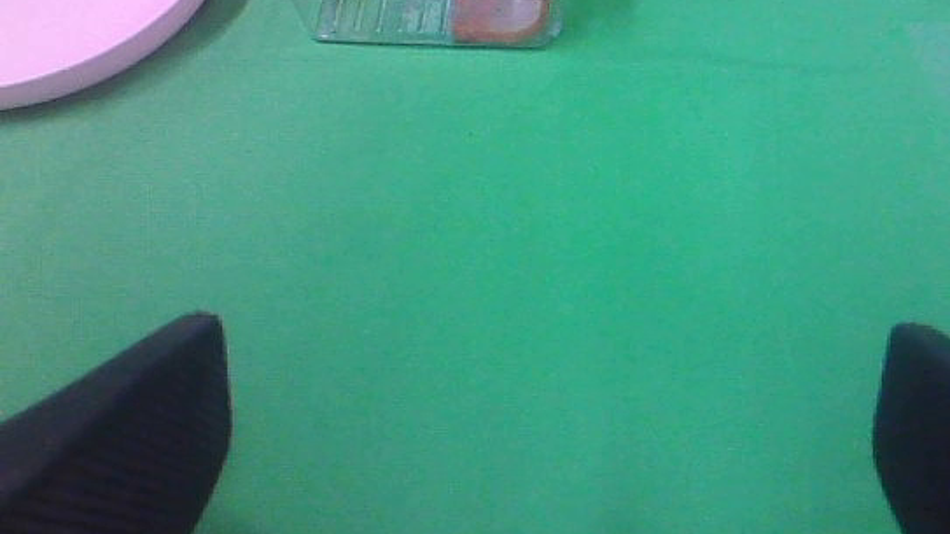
For the green cloth at column 562, row 300, what's the left/right correction for the gripper, in centimeters? Leave out the unit. Positive means right.
Answer:
+0.5
Looking down the gripper's axis, how far ahead of the tips is the green cloth at column 562, row 300, in centimeters? Leave out the unit.
Answer:
21.5
